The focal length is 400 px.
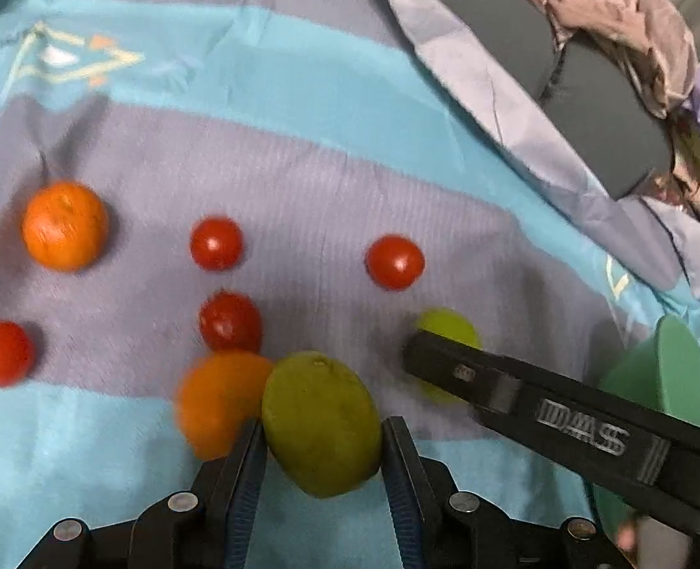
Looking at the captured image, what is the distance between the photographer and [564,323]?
0.273 metres

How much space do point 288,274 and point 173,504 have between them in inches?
5.90

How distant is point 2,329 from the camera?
11.5 centimetres

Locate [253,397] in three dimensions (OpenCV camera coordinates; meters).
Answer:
(-0.033, 0.038, 0.129)

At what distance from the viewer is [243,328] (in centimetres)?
16.1

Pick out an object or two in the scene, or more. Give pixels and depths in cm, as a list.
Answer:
- orange [215,399]: 12.5 cm

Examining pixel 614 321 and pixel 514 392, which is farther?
pixel 614 321

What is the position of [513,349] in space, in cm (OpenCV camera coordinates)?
(9.3, 3.5, 21.0)

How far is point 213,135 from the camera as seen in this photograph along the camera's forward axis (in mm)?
210

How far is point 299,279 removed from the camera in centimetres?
21.2

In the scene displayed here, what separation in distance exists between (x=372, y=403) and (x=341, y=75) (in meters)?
0.344

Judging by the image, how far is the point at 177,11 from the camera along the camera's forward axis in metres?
0.328

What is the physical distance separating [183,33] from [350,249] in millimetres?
285

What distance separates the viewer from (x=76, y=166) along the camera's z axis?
0.173m

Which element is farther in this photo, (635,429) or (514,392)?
(514,392)

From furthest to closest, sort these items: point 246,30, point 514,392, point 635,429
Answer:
point 246,30
point 514,392
point 635,429

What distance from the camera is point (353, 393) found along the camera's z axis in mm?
111

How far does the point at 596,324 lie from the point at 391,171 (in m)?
0.236
